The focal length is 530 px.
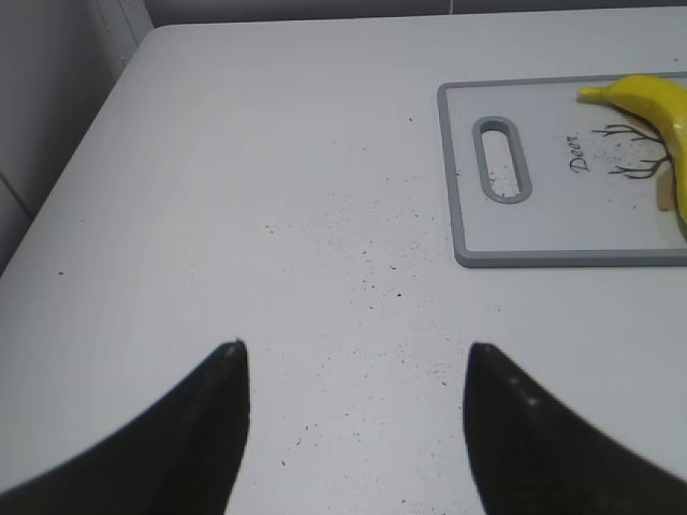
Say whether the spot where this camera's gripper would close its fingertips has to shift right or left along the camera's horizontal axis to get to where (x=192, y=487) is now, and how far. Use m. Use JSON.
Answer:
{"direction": "left", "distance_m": 0.026}

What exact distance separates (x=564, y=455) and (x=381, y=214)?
37.2cm

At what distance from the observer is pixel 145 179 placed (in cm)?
49.4

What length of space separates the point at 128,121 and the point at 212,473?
529 mm

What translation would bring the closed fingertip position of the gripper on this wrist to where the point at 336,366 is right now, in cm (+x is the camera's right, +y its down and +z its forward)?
(-0.9, 5.3, 24.1)

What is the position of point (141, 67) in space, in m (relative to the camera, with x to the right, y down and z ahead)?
(-0.239, -0.203, 0.616)

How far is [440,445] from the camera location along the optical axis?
0.323 meters

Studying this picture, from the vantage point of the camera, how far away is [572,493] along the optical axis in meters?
0.072

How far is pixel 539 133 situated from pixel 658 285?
171mm

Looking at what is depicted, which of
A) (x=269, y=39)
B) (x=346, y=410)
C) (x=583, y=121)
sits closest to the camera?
(x=346, y=410)

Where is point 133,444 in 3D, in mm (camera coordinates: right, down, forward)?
(-30, 29, 76)

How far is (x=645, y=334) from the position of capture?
0.358 m

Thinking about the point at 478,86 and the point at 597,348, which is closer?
the point at 597,348

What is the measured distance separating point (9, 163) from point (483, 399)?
52.7 cm

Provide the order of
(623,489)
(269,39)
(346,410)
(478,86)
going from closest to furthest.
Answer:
1. (623,489)
2. (346,410)
3. (478,86)
4. (269,39)

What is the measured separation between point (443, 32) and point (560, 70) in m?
0.141

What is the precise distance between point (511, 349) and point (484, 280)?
0.189 feet

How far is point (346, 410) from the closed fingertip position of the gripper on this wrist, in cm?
23.4

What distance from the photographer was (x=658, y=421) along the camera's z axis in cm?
32.2

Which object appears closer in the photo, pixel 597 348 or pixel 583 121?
pixel 597 348

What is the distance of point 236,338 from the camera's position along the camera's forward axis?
0.381m

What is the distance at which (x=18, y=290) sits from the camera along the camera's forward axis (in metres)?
0.424

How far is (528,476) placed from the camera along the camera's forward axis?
0.287ft

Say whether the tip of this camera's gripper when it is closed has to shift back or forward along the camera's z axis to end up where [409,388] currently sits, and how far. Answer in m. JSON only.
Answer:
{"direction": "forward", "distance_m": 0.227}

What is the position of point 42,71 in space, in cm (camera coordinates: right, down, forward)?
(-31.7, -17.8, 55.4)

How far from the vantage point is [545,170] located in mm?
452

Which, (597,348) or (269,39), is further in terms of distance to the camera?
(269,39)
